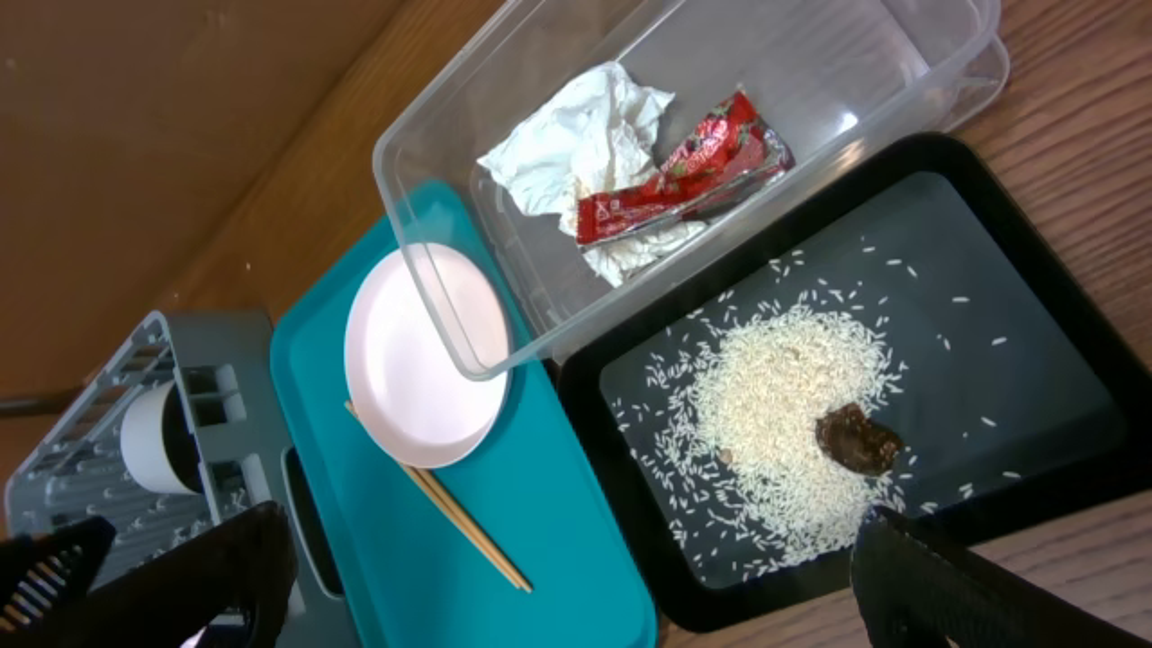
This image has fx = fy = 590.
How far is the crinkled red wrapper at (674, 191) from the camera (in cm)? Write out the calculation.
Real size ≈ 12.1 cm
Edge pixels: (598, 244), (767, 127)
Size in the image = √((767 − 598)² + (244 − 127)²) = 206 px
Distance from the camera = focal length × real size / size in the image = 590 × 12.1 / 206 = 34.7 cm
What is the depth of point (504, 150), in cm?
43.4
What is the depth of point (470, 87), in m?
0.38
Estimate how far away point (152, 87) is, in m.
0.50
